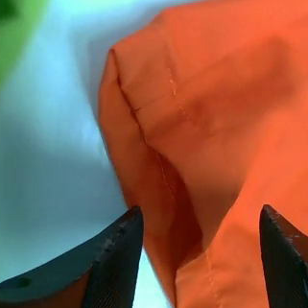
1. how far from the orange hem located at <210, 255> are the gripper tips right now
Something like 1.5 inches.
